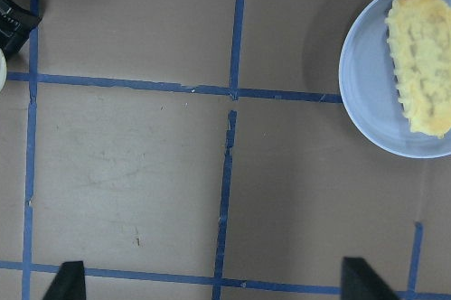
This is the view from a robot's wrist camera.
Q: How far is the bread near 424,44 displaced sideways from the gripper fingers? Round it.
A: 24 centimetres to the right
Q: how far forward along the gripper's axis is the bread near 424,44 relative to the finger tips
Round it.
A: 29 centimetres
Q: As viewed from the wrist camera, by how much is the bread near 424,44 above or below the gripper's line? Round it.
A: 10 centimetres up
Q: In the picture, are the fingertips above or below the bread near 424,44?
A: below
